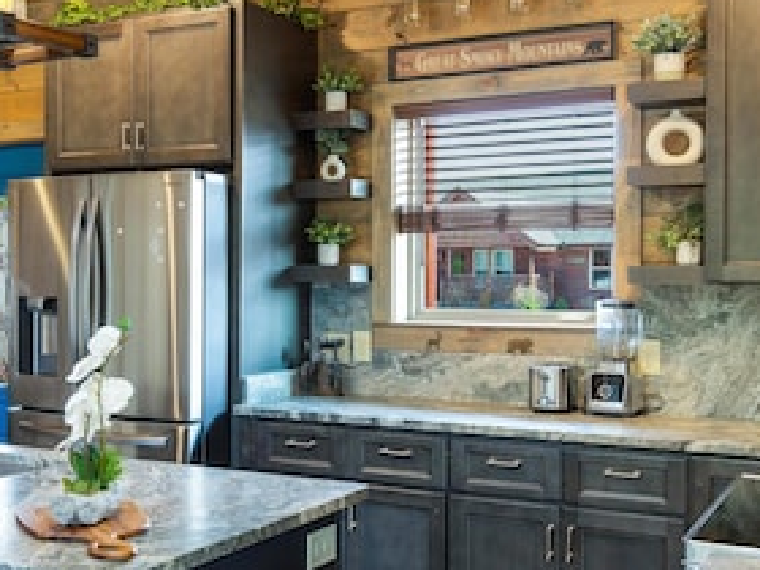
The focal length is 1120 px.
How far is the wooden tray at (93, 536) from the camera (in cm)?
202.9
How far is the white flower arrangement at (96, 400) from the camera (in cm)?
212.1
